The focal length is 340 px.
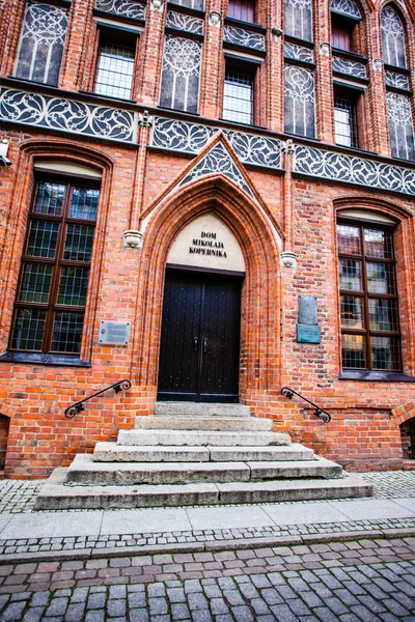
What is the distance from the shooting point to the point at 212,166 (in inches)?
270

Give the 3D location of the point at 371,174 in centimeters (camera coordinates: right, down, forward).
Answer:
(374, -310, 780)

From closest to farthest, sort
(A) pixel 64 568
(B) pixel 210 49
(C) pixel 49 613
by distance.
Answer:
(C) pixel 49 613 < (A) pixel 64 568 < (B) pixel 210 49

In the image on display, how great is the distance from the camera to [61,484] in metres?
4.42

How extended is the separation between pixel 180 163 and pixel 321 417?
5593 mm

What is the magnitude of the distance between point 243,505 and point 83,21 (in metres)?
9.15

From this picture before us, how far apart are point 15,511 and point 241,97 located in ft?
29.0

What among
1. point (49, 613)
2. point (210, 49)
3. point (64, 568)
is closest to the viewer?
point (49, 613)

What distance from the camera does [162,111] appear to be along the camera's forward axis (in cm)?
677

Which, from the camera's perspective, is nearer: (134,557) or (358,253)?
(134,557)

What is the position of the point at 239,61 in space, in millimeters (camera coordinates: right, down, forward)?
(723, -5704, 7848)

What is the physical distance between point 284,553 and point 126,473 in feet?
7.14

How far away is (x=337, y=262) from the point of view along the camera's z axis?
7266 millimetres

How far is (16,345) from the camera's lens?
585 cm

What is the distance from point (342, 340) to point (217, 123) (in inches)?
204

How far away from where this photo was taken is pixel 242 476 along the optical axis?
4801mm

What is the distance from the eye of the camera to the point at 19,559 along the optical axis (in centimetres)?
302

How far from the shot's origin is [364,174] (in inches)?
305

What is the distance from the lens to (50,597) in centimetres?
260

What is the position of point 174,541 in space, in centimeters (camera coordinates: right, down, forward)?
(-32, 228, 340)

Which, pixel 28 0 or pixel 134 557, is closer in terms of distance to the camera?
pixel 134 557

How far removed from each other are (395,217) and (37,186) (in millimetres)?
7663

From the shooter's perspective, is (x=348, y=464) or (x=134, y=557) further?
(x=348, y=464)
